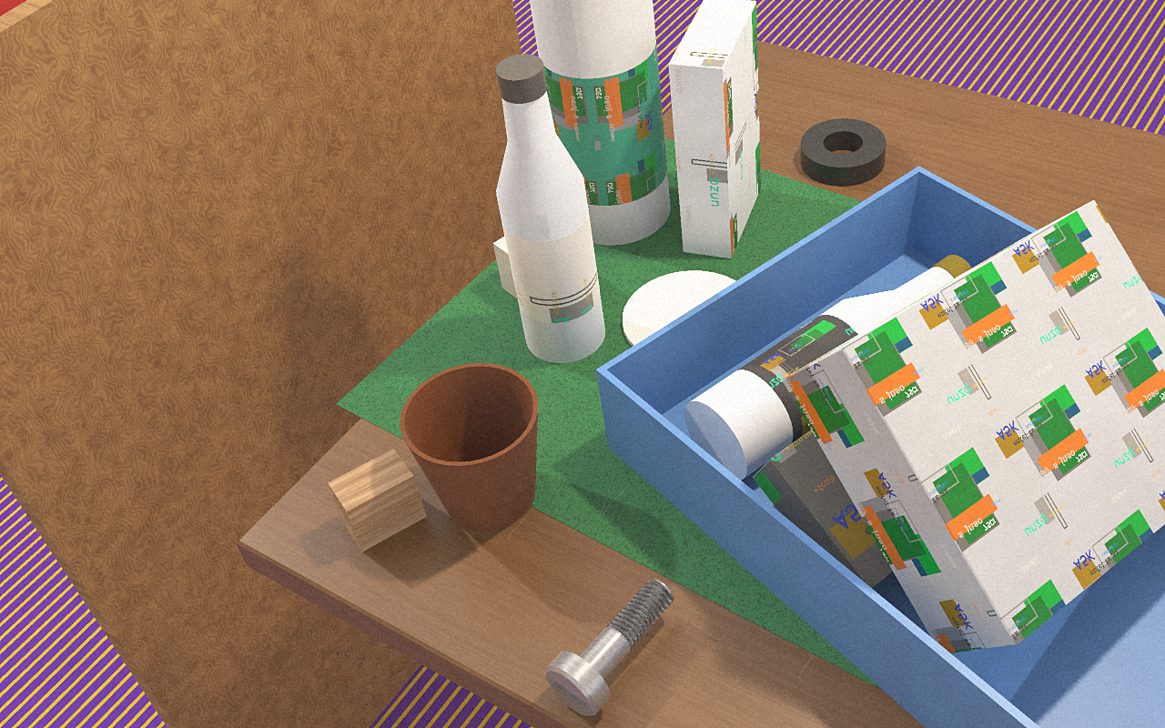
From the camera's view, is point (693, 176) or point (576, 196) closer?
point (576, 196)

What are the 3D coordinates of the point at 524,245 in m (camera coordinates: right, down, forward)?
(-0.039, -0.080, 0.875)

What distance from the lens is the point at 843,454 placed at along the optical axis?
0.703m

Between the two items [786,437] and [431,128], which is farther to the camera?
[431,128]

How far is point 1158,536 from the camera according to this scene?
2.555 feet

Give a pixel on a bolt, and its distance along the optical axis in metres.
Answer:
(606, 651), 0.738 metres

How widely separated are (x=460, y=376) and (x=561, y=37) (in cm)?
25.6

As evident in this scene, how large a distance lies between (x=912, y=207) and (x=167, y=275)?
625 millimetres

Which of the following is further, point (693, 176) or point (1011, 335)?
point (693, 176)

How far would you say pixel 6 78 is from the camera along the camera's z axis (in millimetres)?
932

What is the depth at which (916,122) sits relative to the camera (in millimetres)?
1109

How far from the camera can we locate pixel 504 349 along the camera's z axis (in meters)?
0.966

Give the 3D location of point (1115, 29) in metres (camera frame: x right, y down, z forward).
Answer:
(1.058, -0.664, 2.574)

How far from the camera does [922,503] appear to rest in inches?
26.24

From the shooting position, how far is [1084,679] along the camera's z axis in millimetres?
718

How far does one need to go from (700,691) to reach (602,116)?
0.428 meters

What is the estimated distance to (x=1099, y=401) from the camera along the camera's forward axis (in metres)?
0.723

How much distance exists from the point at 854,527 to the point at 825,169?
1.295 ft

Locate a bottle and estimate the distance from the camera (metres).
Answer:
(546, 222), 0.857 metres
